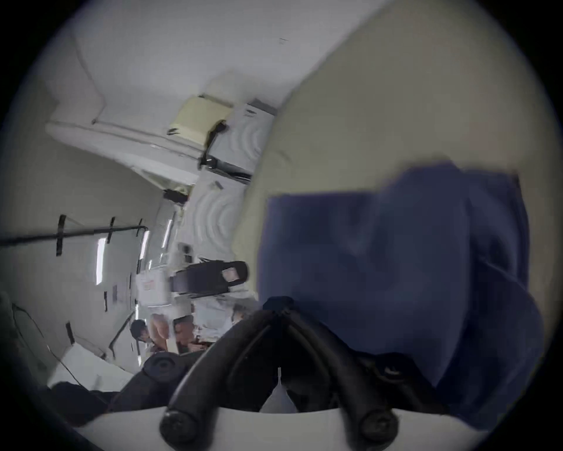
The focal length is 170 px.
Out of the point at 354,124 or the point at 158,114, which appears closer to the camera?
the point at 354,124

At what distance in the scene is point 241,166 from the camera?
1078 mm

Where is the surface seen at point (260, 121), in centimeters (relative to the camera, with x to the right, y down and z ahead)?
(-16.1, -80.8, 112.7)

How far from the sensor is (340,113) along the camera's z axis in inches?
8.55

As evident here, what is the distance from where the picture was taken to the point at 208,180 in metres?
1.00

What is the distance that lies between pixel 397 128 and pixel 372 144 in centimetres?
3.3

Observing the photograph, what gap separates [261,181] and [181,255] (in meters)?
0.42

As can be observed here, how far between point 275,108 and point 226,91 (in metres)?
0.47

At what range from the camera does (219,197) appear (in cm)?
103.5

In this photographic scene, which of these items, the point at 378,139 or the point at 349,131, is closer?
the point at 378,139

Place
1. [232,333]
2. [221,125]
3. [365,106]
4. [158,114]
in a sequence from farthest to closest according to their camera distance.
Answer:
1. [158,114]
2. [221,125]
3. [365,106]
4. [232,333]

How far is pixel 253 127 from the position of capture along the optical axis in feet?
3.63

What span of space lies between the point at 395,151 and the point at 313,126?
23.9 cm

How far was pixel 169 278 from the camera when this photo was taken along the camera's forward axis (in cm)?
21.4

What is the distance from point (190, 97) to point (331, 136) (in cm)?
160.4

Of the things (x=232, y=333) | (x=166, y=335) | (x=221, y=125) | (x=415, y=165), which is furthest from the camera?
(x=221, y=125)

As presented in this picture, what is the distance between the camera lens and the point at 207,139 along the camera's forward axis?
105.6cm

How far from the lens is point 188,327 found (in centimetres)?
23.2

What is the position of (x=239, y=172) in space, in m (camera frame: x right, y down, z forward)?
(-0.303, -0.387, 1.144)

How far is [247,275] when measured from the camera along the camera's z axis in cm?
22.7

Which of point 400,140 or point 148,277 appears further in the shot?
point 148,277

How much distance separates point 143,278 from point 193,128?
136.9 cm

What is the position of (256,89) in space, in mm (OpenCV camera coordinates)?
(-203, -1104, 1042)
